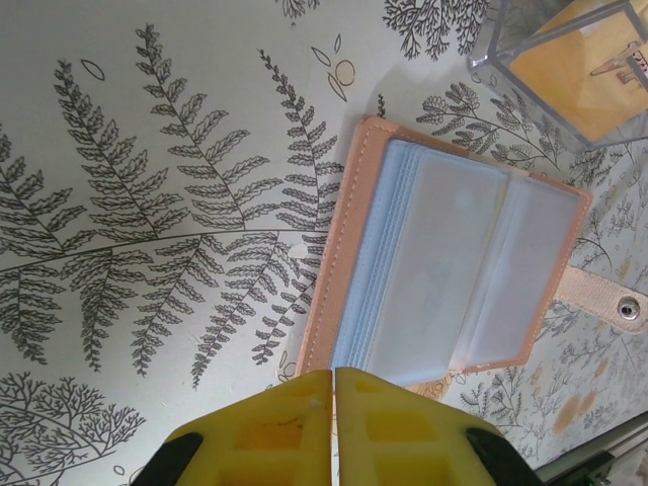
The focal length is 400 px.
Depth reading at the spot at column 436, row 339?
Around 168 mm.
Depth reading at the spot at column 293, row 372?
Around 149 mm.
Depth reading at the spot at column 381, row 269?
Around 141 mm.
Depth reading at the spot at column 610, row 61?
Around 154 mm.
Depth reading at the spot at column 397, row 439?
Around 73 mm.
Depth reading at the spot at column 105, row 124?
Around 91 mm.
